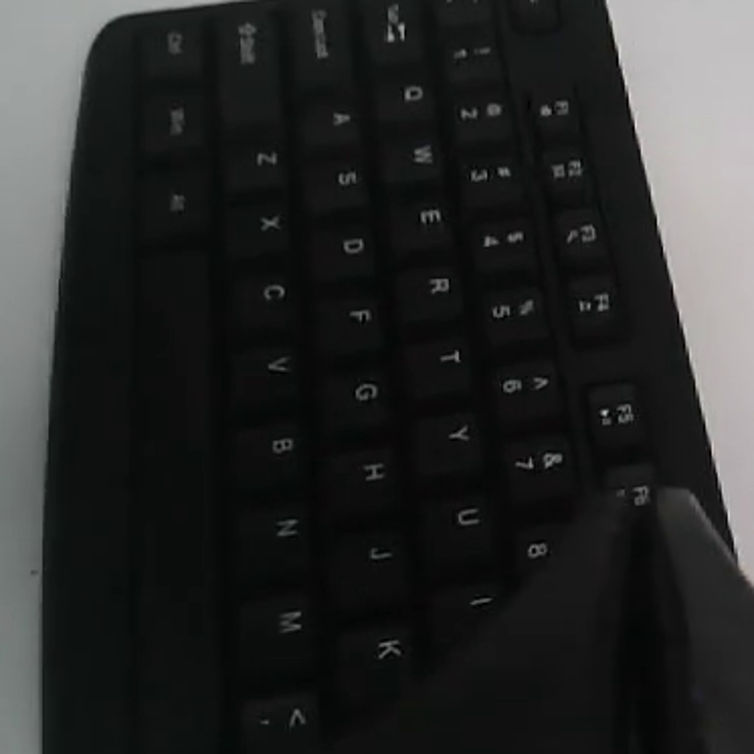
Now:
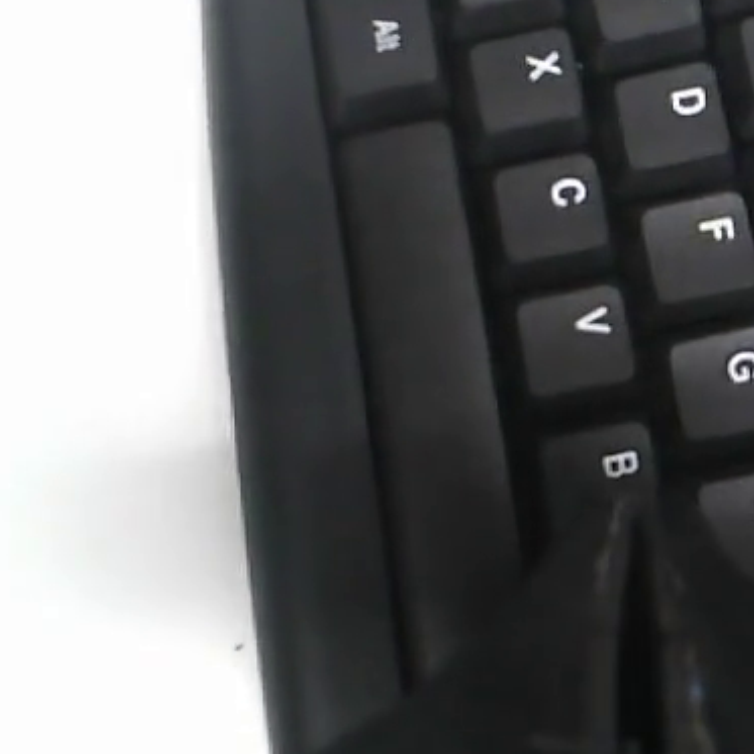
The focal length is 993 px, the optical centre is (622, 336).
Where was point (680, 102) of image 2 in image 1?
[348, 246]
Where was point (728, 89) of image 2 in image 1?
[380, 241]
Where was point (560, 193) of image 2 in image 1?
[269, 292]
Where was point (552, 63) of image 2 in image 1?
[276, 222]
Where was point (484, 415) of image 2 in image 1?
[205, 418]
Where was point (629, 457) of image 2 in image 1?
[290, 443]
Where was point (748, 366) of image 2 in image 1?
[369, 393]
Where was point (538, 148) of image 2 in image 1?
[262, 269]
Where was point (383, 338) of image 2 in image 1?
[149, 373]
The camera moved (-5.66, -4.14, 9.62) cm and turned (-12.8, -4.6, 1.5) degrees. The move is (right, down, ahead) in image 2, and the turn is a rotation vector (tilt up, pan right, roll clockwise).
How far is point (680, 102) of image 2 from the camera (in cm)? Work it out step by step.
Same point in image 1: (348, 246)
Lens distortion: small
Without the rotation = (348, 246) rotated by (12.8, 4.6, -1.5) degrees = (417, 24)
Disparity in x = 417 − 680 = -263 px
Pixels from centre = 417 − 622 = -205 px
Depth = (focal length × move right − pixels from centre × move ahead) ÷ disparity = (993 × (-5.66) − (-205) × 9.62) ÷ (-263) = (-5620.38 − (-1972.1)) ÷ (-263) = -3648.28 ÷ (-263) = 13.9 cm
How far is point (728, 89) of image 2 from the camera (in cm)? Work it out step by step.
Same point in image 1: (380, 241)
Lens distortion: small
Without the rotation = (380, 241) rotated by (12.8, 4.6, -1.5) degrees = (449, 17)
Disparity in x = 449 − 728 = -279 px
Pixels from centre = 449 − 622 = -173 px
Depth = (focal length × move right − pixels from centre × move ahead) ÷ disparity = (993 × (-5.66) − (-173) × 9.62) ÷ (-279) = (-5620.38 − (-1664.26)) ÷ (-279) = -3956.12 ÷ (-279) = 14.2 cm
